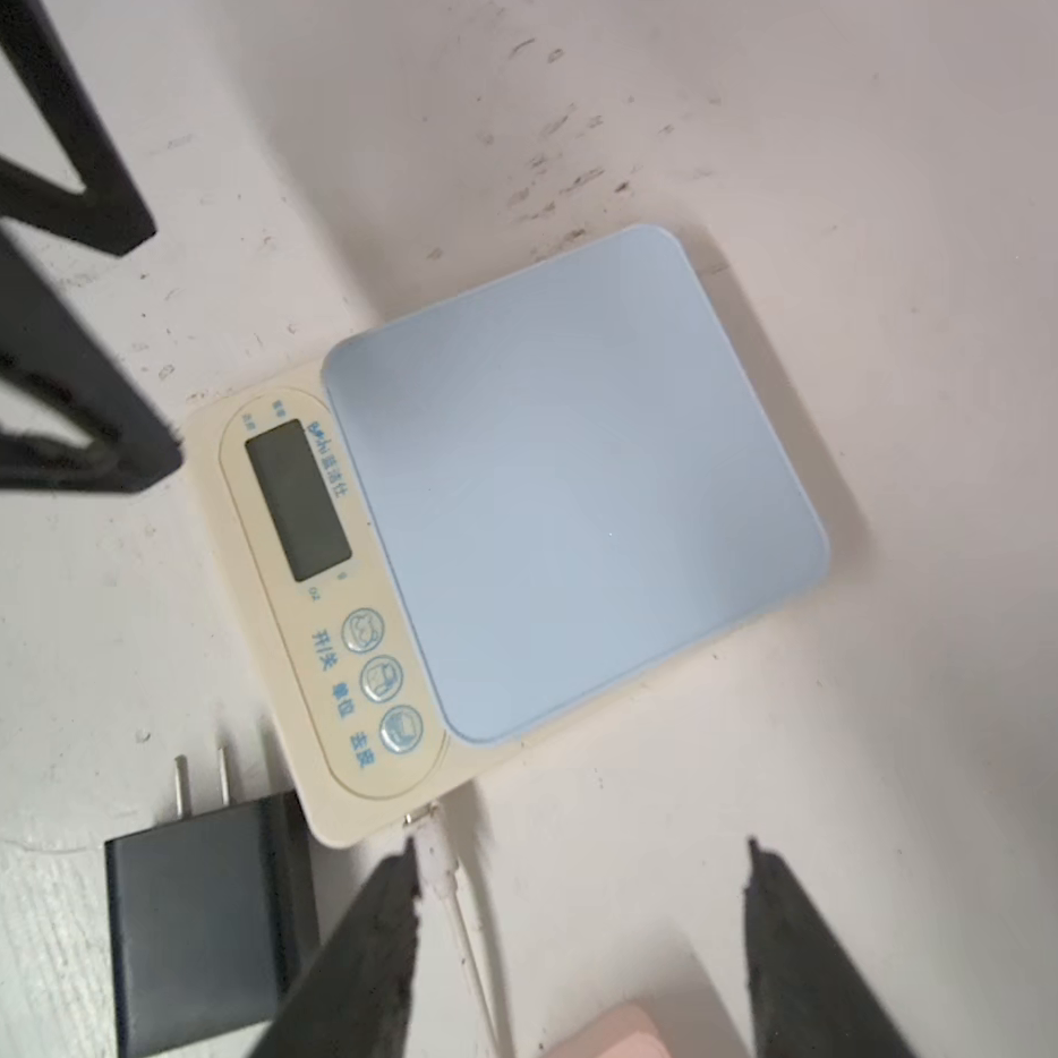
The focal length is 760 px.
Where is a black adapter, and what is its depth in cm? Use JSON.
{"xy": [207, 881], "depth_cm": 20.3}
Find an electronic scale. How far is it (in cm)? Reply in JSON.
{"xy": [510, 504], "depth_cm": 23.1}
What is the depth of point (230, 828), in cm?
20.7
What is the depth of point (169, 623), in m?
0.246
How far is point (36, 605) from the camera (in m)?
0.244
